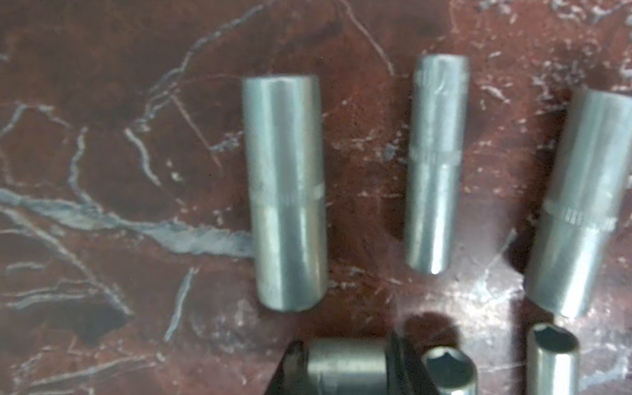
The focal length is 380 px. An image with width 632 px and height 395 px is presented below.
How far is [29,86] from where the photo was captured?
0.09m

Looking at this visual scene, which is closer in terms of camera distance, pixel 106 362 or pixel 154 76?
pixel 154 76

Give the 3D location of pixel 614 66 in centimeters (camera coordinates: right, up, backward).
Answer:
(7.0, 2.9, -8.2)

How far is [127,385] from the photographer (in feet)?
0.39

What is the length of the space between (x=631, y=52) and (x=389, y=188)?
64 mm

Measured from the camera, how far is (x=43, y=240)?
107 millimetres

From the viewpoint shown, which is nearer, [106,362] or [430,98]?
[430,98]

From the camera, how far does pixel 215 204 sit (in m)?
0.10

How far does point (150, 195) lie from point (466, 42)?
0.08 meters

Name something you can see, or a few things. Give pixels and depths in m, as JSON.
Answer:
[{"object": "short socket", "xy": [347, 380], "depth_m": 0.097}]

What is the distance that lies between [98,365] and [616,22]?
15.5 cm

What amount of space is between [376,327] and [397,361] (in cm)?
1.9

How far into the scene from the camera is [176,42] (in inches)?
3.47

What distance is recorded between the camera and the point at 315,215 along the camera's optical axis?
0.280ft

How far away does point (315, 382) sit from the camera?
9.7cm

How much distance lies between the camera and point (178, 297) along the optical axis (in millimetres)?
109

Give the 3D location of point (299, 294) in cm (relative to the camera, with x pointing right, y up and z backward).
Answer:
(-0.3, -1.9, -8.9)
